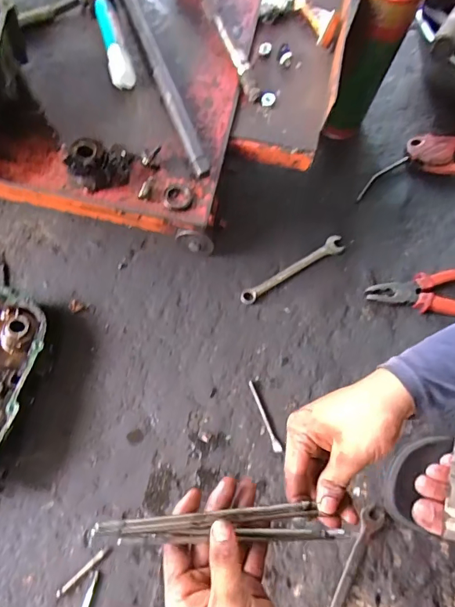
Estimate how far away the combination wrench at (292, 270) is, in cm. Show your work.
Edge pixels: (240, 299), (342, 241)
Actual size parallel to the image plane ≈ 15.4 cm
Apparent size = √((342 - 240)² + (299 - 241)²) = 117 px
Focal length ≈ 420 px
Depth = focal length × actual size / apparent size = 420 × 15.4 / 117 = 55.3 cm
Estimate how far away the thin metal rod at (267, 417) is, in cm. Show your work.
Edge pixels: (252, 380), (280, 453)
Actual size parallel to the image plane ≈ 9.4 cm
Apparent size = √((280 - 252)² + (453 - 380)²) = 78 px
Depth = focal length × actual size / apparent size = 420 × 9.4 / 78 = 50.6 cm
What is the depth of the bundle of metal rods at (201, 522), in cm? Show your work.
Edge pixels: (88, 542), (341, 530)
Actual size parallel to the image plane ≈ 19.8 cm
Apparent size = √((341 - 88)² + (542 - 530)²) = 253 px
Depth = focal length × actual size / apparent size = 420 × 19.8 / 253 = 32.9 cm
